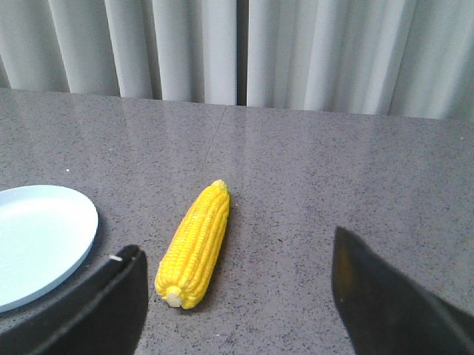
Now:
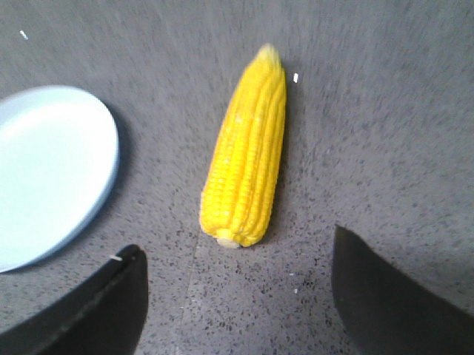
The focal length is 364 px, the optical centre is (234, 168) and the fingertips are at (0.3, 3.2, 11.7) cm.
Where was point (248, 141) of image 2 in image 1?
[200, 230]
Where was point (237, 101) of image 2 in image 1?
[195, 206]
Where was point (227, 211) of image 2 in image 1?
[179, 271]
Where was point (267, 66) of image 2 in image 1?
[218, 189]
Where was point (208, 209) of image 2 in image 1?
[164, 270]
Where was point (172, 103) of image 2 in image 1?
[142, 210]
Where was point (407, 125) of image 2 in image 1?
[308, 242]
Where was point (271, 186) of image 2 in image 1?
[211, 263]
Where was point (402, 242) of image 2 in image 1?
[299, 317]
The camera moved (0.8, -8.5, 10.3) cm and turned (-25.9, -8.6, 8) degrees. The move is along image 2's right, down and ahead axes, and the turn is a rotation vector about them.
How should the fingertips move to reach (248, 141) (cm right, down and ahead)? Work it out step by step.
Same point in image 1: (200, 230)
Lens distortion: small
Corrected for the turn = (200, 230) rotated by (25.9, 8.6, -8) degrees = (253, 63)
Shift in y = 63 - 141 = -78 px
Pixels from centre = 63 - 168 = -105 px
Depth = (focal length · move down - pixels from centre · move ahead) / shift = (364 · (-8.5) - (-105) · 10.3) / (-78) = (-3094 - (-1081.5)) / (-78) = -2012.5 / (-78) = 25.8 cm
Right of the camera = (x - centre x) · depth / focal length = (248 - 234) · 25.8 / 364 = 1.0 cm
Down from the camera = (y - centre y) · depth / focal length = (141 - 168) · 25.8 / 364 = -1.9 cm
Offset = (right, down, depth) - fingertips = (1.0, -1.9, 25.8) - (0.3, 3.2, 11.7) = (0.7, -5.1, 14.1) cm
Between the fingers? no
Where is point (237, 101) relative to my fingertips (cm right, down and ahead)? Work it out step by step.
Same point in image 1: (195, 206)
Lens distortion: small
Corrected for the turn = (195, 206) rotated by (25.9, 8.6, -8) degrees = (244, 38)
Shift in y = 38 - 101 = -63 px
Pixels from centre = 38 - 168 = -130 px
Depth = (focal length · move down - pixels from centre · move ahead) / shift = (364 · (-8.5) - (-130) · 10.3) / (-63) = (-3094 - (-1339)) / (-63) = -1755 / (-63) = 27.9 cm
Right of the camera = (x - centre x) · depth / focal length = (237 - 234) · 27.9 / 364 = 0.2 cm
Down from the camera = (y - centre y) · depth / focal length = (101 - 168) · 27.9 / 364 = -5.1 cm
Offset = (right, down, depth) - fingertips = (0.2, -5.1, 27.9) - (0.3, 3.2, 11.7) = (-0.1, -8.3, 16.2) cm
Between the fingers? no
